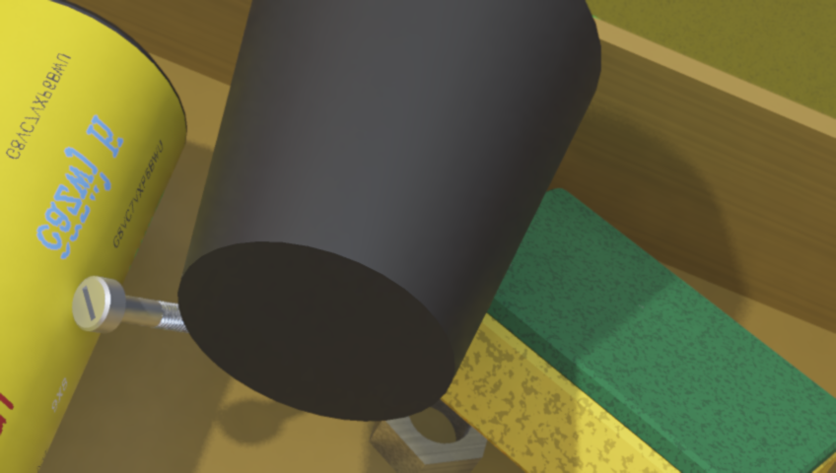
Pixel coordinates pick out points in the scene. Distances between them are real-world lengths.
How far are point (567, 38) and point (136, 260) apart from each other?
0.13 metres

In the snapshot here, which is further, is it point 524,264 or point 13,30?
point 524,264

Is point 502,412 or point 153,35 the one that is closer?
point 502,412

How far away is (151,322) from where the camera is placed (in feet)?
1.18

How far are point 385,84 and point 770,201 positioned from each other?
0.495 feet

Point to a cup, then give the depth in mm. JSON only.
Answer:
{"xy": [378, 190], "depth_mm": 314}

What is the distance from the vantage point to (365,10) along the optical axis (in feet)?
1.10

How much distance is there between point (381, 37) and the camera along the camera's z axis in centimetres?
33.1

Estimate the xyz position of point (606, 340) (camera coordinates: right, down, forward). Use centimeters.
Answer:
(4.3, 2.3, 38.4)

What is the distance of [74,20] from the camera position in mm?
373

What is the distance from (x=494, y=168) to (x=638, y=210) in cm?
13.3

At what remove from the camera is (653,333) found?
39.5 centimetres

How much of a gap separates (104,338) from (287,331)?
9.4 cm

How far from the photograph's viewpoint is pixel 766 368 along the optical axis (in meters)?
0.40

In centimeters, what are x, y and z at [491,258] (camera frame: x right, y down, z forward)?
(1.4, 0.4, 33.0)

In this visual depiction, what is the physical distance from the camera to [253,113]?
0.33 meters

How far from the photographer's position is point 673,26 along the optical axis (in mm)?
1605

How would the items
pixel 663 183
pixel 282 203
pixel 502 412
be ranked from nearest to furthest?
pixel 282 203 < pixel 502 412 < pixel 663 183
